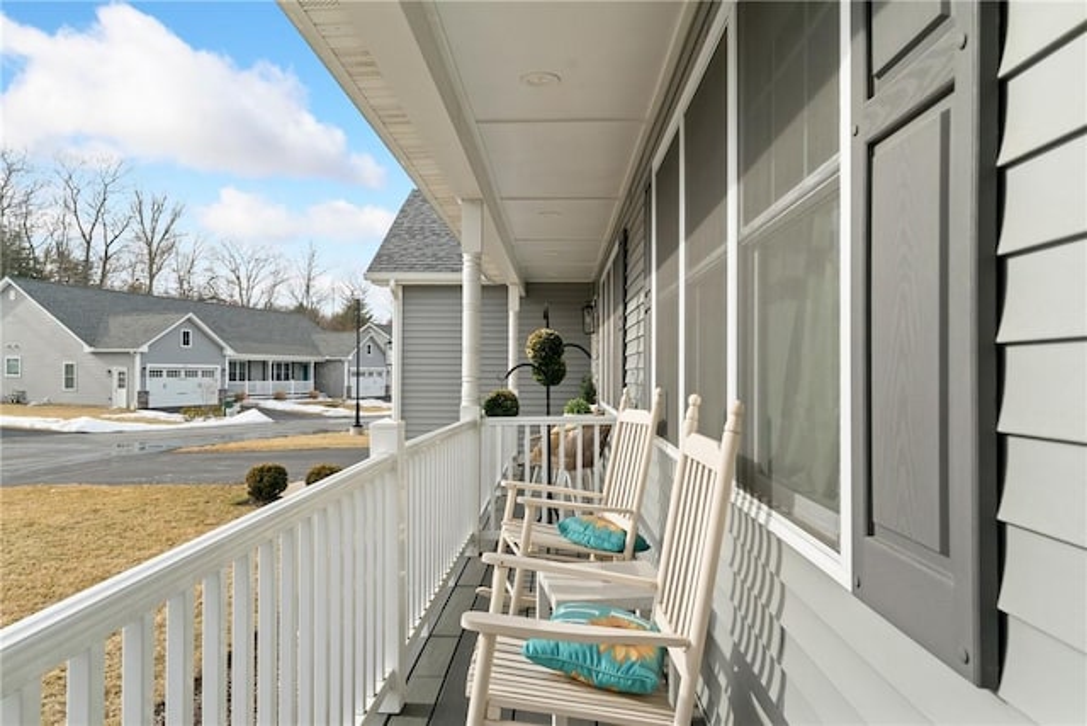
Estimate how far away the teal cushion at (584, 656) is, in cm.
173.4
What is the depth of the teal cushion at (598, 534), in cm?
303.9
